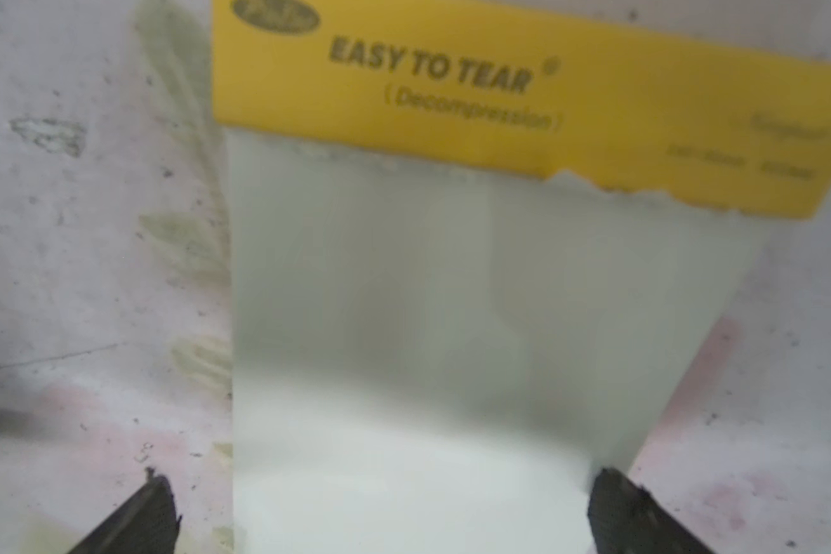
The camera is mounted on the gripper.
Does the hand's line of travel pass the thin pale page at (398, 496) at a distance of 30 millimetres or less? yes
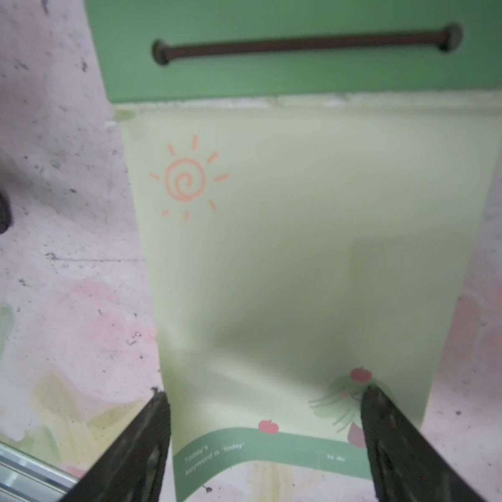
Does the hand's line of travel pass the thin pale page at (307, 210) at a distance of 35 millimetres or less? no
